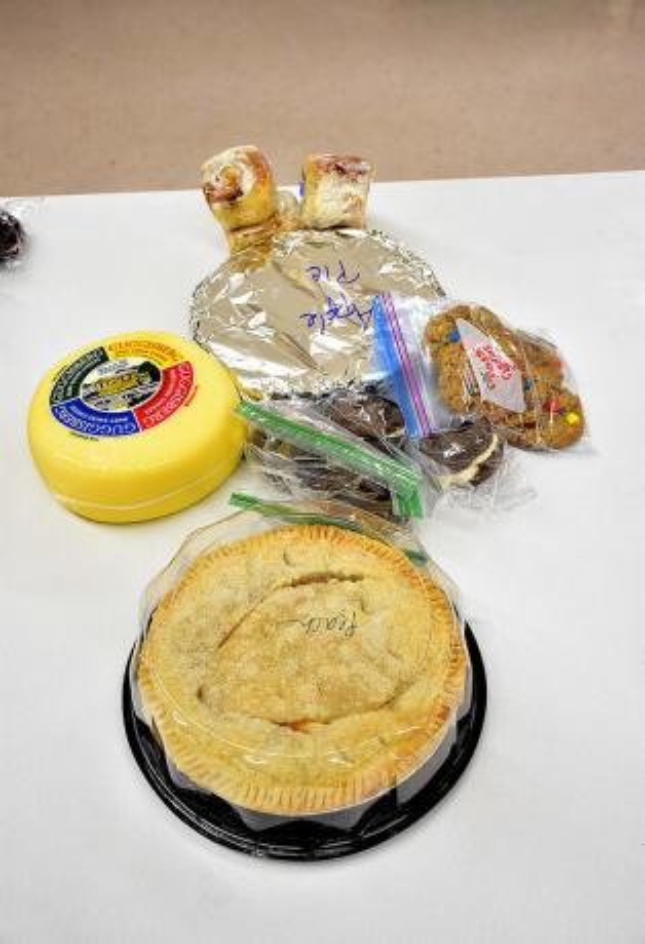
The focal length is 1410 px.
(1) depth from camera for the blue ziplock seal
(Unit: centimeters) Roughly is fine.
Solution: approximately 123 cm
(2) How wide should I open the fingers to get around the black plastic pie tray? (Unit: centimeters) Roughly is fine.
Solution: approximately 21 cm
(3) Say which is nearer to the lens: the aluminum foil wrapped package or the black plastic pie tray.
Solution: the black plastic pie tray
